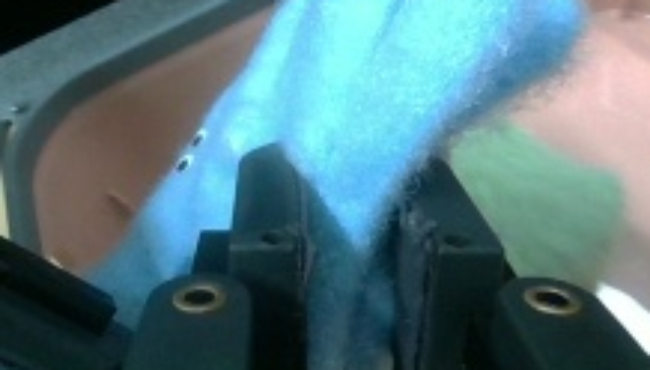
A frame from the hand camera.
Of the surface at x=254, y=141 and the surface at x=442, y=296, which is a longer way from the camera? the surface at x=254, y=141
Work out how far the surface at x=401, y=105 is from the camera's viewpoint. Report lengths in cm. approximately 8.5 centimeters
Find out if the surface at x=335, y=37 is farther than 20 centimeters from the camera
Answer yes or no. no
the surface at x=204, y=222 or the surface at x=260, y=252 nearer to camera the surface at x=260, y=252
